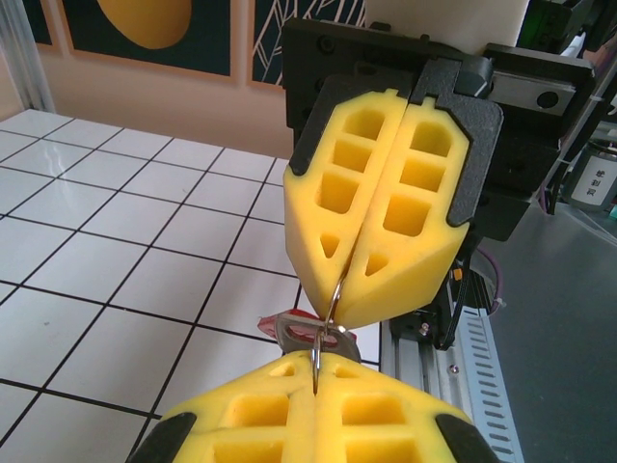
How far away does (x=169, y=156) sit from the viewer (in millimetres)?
663

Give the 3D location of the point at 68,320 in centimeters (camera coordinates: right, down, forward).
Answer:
(-24.5, 9.0, 38.9)

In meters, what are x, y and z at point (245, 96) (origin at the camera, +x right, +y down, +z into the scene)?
(-0.116, -0.258, 0.720)

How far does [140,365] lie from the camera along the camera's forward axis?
36.2 cm

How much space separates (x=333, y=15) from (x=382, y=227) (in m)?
0.630

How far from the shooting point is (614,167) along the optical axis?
0.630 metres

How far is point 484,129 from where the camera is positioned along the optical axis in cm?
10.3

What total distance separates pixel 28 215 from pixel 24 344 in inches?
8.52

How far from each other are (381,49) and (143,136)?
0.686 m

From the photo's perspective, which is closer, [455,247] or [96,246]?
[455,247]

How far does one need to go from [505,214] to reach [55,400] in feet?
1.236

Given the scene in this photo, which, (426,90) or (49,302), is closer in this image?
(426,90)

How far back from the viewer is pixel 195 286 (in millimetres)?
446

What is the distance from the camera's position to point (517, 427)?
1.181 ft

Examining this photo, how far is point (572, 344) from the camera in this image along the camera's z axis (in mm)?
448

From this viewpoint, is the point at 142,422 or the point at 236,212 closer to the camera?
the point at 142,422

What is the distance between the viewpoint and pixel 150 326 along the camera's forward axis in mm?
396

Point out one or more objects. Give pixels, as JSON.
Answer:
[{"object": "silvery key", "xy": [306, 337]}, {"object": "keyring", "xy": [332, 306]}, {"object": "red tag", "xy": [269, 325]}]
